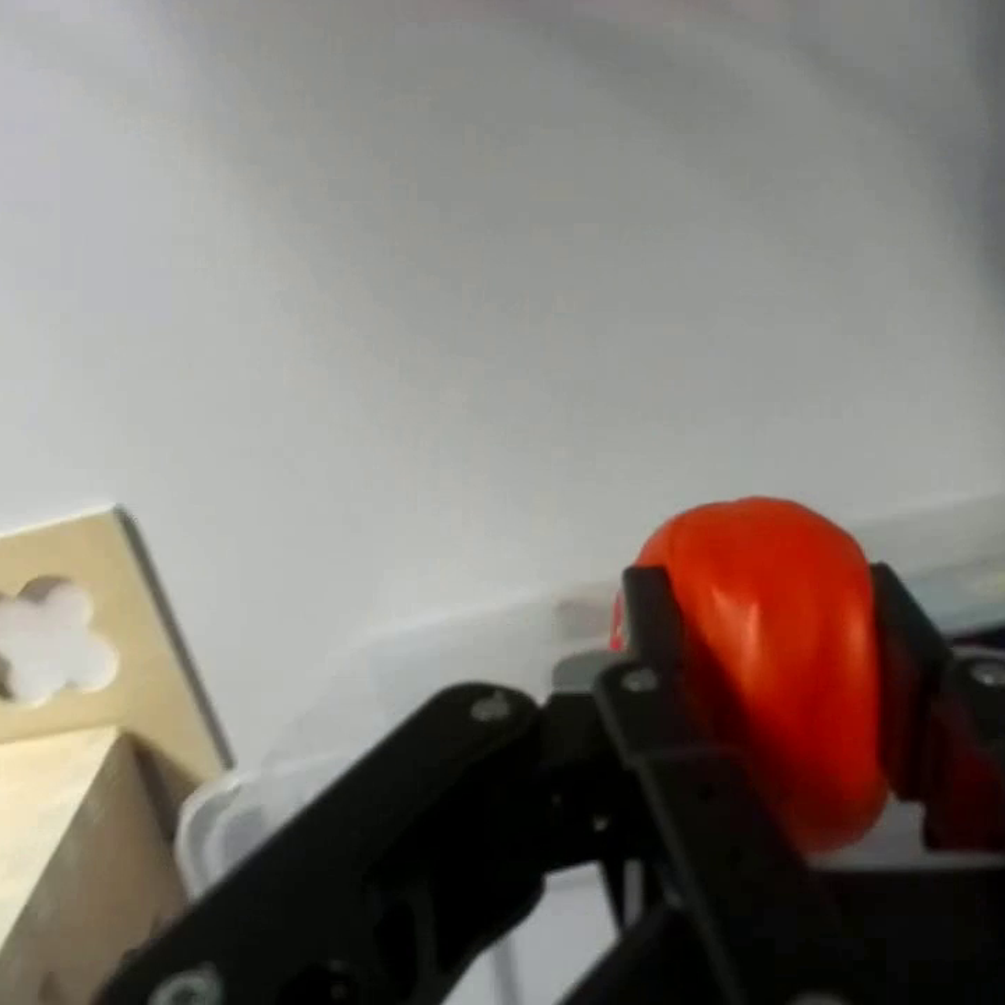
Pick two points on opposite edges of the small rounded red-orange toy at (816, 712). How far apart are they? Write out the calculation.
Actual span ≈ 5.3 cm
Edge pixels: (726, 503), (867, 829)
Span in pixels = √((867 - 726)² + (829 - 503)²) = 355 px
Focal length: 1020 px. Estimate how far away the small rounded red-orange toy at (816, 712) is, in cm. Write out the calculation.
Depth = focal length · actual span / span in pixels = 1020 · 5.3 / 355 = 15.2 cm
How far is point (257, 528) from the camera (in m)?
0.301
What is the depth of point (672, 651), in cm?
13.6
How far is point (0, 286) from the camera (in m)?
0.272
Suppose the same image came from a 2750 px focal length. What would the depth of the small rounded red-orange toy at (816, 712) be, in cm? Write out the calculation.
Depth = focal length · actual span / span in pixels = 2750 · 5.3 / 355 = 41.1 cm
